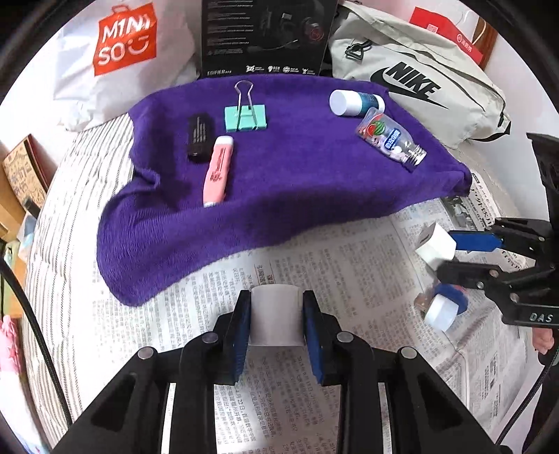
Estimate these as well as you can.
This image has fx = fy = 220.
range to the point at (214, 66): 25.1 centimeters.
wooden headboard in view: No.
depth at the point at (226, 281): 13.2 centimeters.
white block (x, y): (274, 319)
